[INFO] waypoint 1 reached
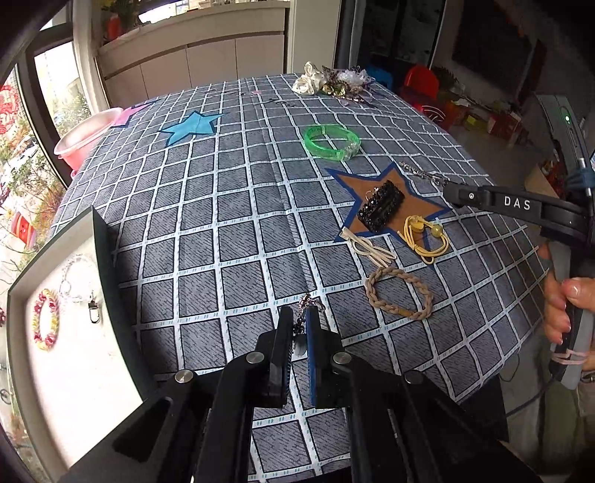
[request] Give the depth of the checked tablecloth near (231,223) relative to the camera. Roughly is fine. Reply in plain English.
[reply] The checked tablecloth near (231,223) has a depth from the camera of 21 cm.
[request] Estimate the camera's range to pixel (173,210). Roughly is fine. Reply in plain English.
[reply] From the viewpoint of this photo, pixel (173,210) is 21 cm away.
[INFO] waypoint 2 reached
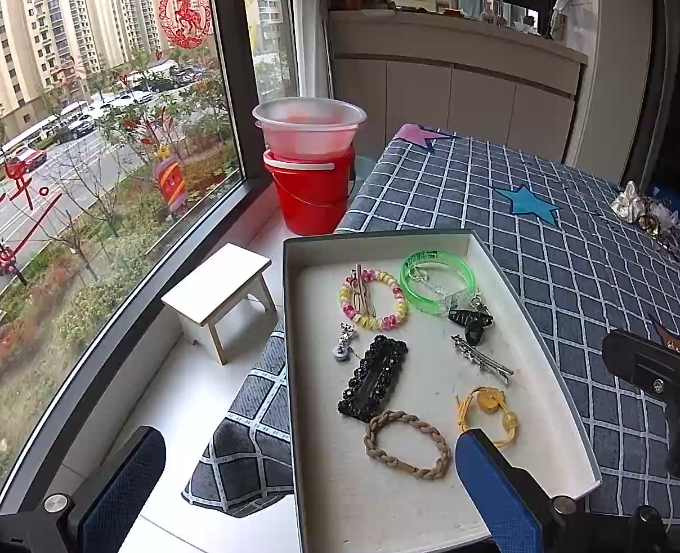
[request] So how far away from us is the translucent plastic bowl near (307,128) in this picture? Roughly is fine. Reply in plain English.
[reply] From the viewpoint of this photo, the translucent plastic bowl near (307,128) is 103 cm away.
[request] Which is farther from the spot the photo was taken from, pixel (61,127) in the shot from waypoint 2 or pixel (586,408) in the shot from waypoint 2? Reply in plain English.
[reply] Between pixel (586,408) in the shot from waypoint 2 and pixel (61,127) in the shot from waypoint 2, the one that lies farther from the camera is pixel (61,127) in the shot from waypoint 2.
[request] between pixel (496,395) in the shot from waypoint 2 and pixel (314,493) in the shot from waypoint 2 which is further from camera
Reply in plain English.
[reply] Of the pair pixel (496,395) in the shot from waypoint 2 and pixel (314,493) in the shot from waypoint 2, the one farther out is pixel (496,395) in the shot from waypoint 2.
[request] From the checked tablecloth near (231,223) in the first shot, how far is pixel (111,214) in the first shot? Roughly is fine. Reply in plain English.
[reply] The 3D distance between the checked tablecloth near (231,223) in the first shot and pixel (111,214) in the first shot comes to 17 cm.
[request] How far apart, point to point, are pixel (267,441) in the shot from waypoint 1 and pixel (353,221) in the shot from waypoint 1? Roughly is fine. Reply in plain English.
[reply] Pixel (267,441) in the shot from waypoint 1 and pixel (353,221) in the shot from waypoint 1 sit about 20 cm from each other.
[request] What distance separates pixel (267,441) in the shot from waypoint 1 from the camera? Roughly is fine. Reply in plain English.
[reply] The camera sees pixel (267,441) in the shot from waypoint 1 at a depth of 12 cm.
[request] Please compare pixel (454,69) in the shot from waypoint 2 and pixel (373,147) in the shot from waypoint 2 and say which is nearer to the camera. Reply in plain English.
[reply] In the depth comparison of pixel (454,69) in the shot from waypoint 2 and pixel (373,147) in the shot from waypoint 2, the closer one is pixel (454,69) in the shot from waypoint 2.
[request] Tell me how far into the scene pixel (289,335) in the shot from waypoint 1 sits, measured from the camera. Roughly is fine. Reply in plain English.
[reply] The depth of pixel (289,335) in the shot from waypoint 1 is 9 cm.
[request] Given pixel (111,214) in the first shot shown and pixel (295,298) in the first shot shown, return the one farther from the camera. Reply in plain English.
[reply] Checking pixel (111,214) in the first shot shown against pixel (295,298) in the first shot shown, the farther from the camera turns out to be pixel (111,214) in the first shot shown.
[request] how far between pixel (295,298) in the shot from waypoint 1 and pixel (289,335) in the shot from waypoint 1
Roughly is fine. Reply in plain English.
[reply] The distance from pixel (295,298) in the shot from waypoint 1 to pixel (289,335) in the shot from waypoint 1 is 8 cm.
